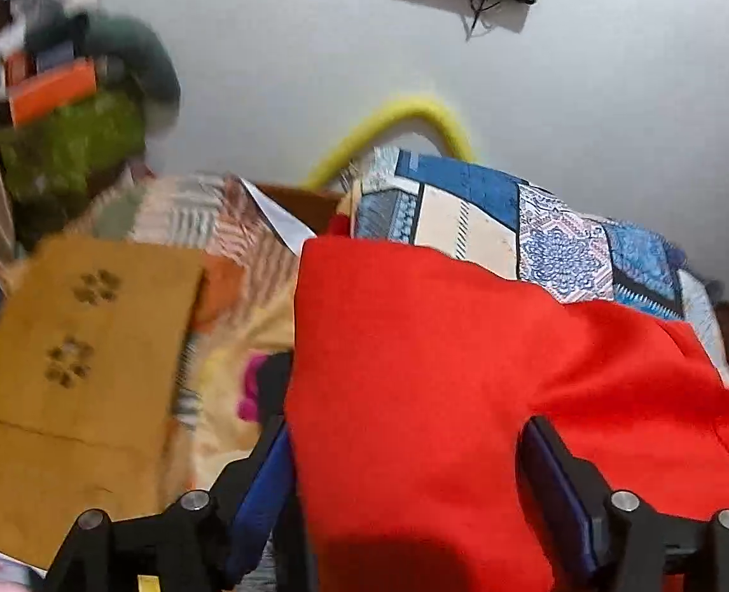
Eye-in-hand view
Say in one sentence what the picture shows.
The picture shows red cloth at a black gripper in a cluttered room with patterned fabrics, cardboard and a pale wall.

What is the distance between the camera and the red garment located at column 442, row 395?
Approximately 0.105 meters.

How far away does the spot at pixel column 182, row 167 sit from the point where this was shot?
I'd estimate 1.347 meters.

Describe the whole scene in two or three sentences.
A two-part black gripper holds up a piece of bright red fabric in front of a pale wall. Behind it are a blue and white patchwork-patterned cloth, a curved yellow tube and a brown cardboard piece with dark flower-like marks. More fabrics and assorted items are piled up on the left.

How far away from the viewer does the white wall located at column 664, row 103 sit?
About 0.952 meters from the camera.

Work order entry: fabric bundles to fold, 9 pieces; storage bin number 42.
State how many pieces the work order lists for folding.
9 pieces

